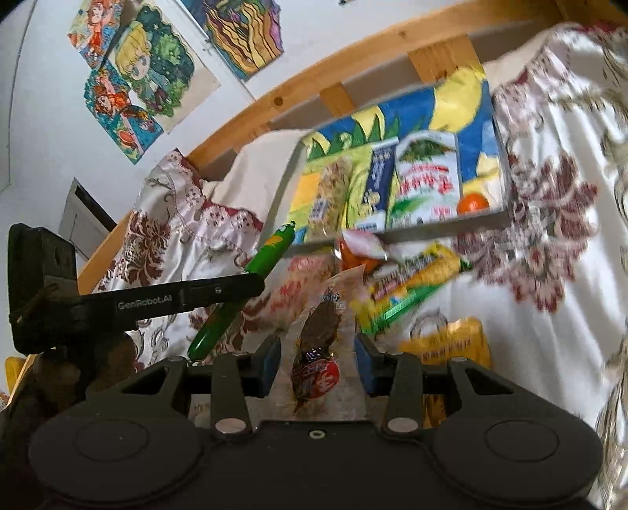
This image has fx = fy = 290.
Is the yellow-green packet @ column 412, row 283 more remote from the camera than the dark brown snack @ column 320, row 330? Write 1 for yes and 0 for no. 1
What is the distance between the camera and pixel column 334, row 215? Close to 37.8 cm.
distance camera the yellow packet @ column 451, row 341 About 17.6 cm from the camera.
Does the camera see pixel column 298, row 384 at a greater distance than pixel column 404, row 303? Write 1 for yes and 0 for no. 0
